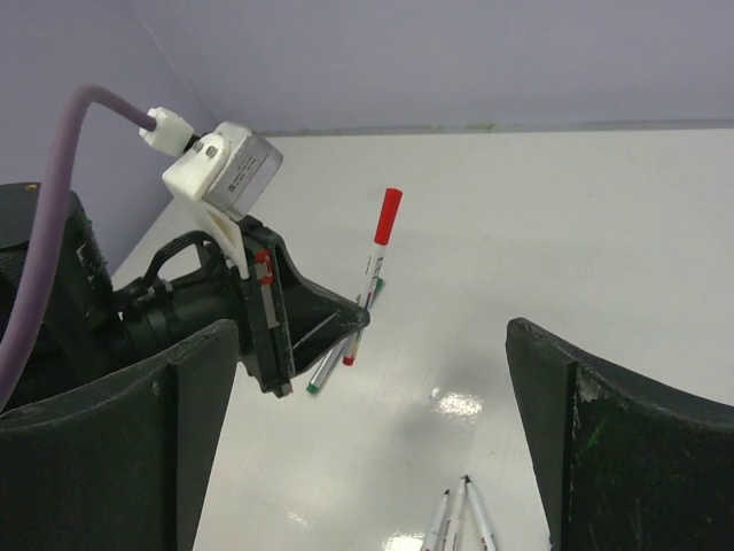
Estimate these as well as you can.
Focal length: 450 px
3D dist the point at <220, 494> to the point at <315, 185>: 16 in
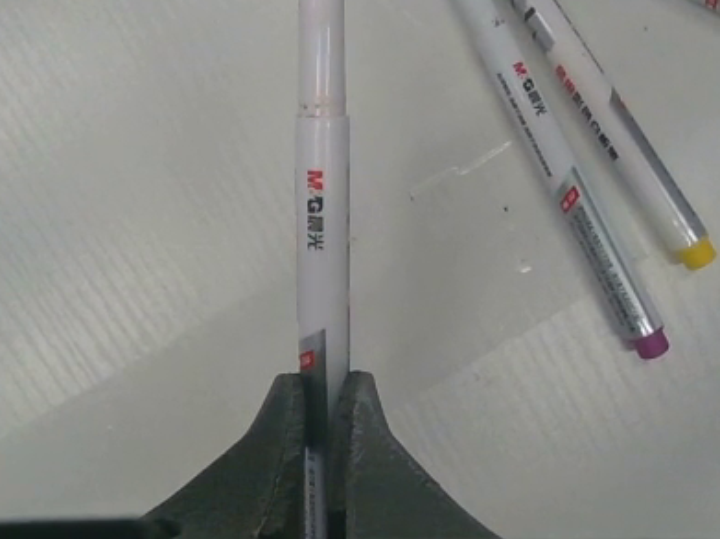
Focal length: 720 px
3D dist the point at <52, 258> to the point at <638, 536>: 7 in
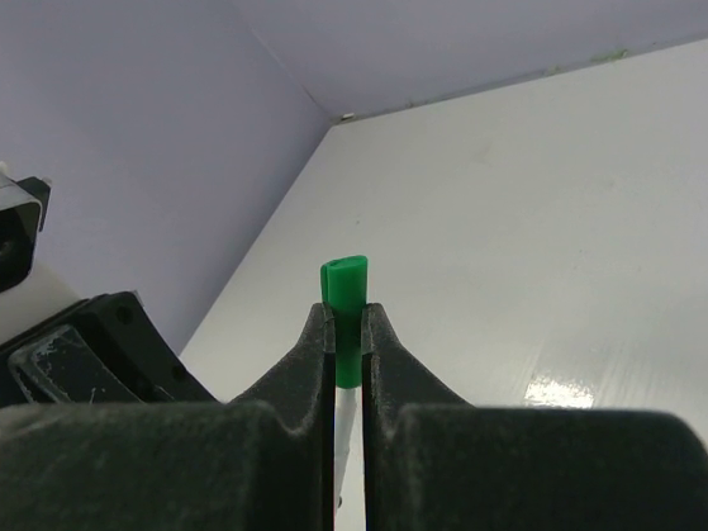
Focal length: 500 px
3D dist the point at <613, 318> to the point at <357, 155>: 19 in
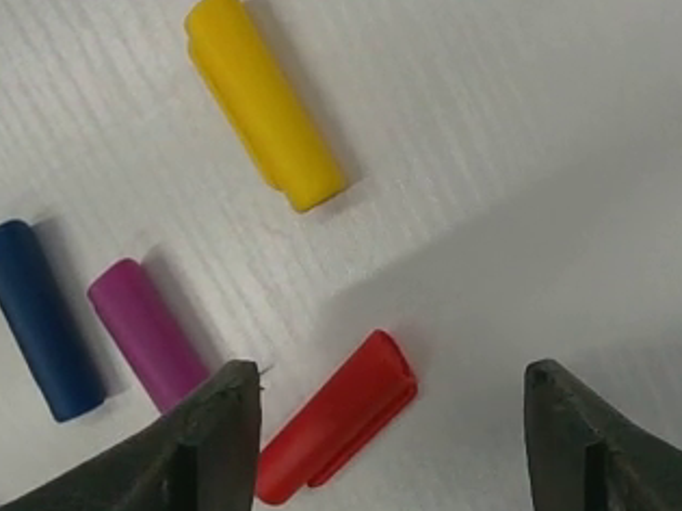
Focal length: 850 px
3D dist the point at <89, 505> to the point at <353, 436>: 3 in
